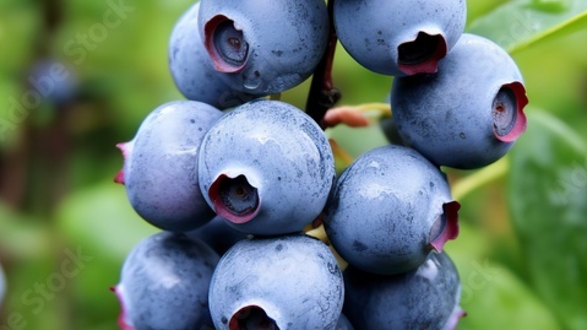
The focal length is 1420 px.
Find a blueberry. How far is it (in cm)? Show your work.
Position in the image: (266, 168)
Endpoints: (208, 130), (325, 205)
Span in the image = √((325 − 208)² + (205 − 130)²) = 139 px
Physical span ≈ 1.4 cm
Distance = focal length × physical span ÷ span in the image = 1420 × 1.4 ÷ 139 = 14.3 cm
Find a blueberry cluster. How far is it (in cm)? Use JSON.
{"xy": [286, 158], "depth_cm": 14.4}
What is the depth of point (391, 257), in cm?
14.9
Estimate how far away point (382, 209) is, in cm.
14.7
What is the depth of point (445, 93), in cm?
15.0
